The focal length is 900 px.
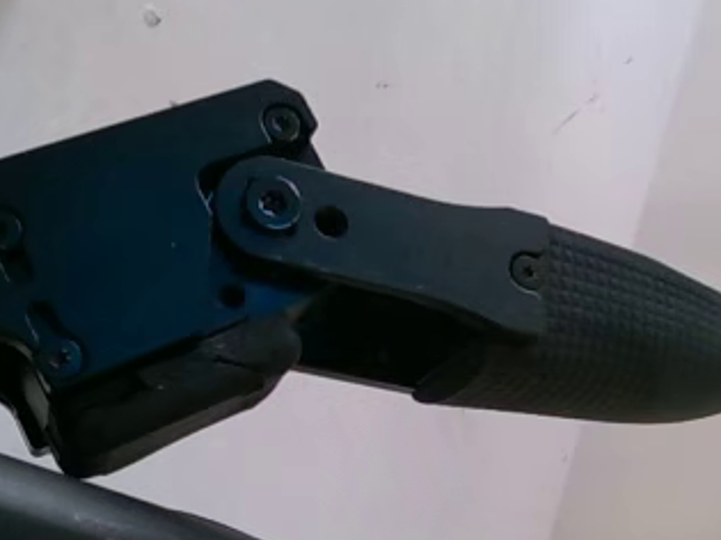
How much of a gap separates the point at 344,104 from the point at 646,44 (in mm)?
414

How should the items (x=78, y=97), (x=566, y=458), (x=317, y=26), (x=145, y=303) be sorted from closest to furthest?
(x=145, y=303), (x=78, y=97), (x=317, y=26), (x=566, y=458)

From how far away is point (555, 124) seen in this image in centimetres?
54.5

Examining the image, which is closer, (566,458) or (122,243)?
(122,243)

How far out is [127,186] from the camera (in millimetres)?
86

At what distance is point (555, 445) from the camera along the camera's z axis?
1.898 feet

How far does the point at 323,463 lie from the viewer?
36.0 cm

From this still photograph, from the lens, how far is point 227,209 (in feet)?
0.29

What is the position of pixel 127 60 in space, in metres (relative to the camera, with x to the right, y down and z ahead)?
(-0.067, -0.059, 0.262)

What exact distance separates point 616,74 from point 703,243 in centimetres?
26.7

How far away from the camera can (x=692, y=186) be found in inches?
34.78

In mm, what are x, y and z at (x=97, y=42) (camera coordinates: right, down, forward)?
(-72, -62, 252)

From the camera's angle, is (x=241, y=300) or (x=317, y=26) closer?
(x=241, y=300)

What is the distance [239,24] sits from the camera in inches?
11.94

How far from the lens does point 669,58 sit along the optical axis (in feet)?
2.48

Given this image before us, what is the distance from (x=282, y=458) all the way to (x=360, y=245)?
25.5cm

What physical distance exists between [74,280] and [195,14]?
22.0 cm

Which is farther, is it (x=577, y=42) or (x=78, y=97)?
(x=577, y=42)

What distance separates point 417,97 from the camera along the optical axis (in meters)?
0.41

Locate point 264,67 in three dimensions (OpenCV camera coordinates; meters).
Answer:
(-0.033, -0.068, 0.316)

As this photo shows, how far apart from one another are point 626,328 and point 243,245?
0.146ft

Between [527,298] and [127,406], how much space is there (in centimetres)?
4.4

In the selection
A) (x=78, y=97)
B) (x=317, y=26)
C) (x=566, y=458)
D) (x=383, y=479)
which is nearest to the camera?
(x=78, y=97)
